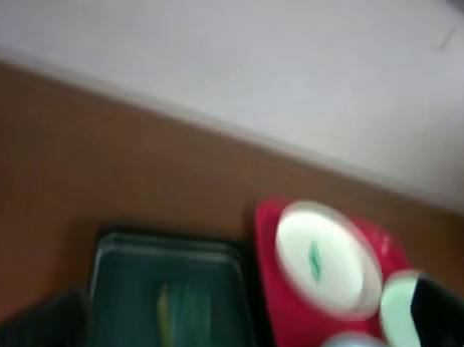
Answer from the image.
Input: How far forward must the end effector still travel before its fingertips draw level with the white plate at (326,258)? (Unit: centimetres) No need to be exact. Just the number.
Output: 34
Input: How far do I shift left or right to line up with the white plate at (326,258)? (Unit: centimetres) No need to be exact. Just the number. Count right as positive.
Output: 11
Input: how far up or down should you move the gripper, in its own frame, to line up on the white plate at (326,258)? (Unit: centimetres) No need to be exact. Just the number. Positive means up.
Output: -26
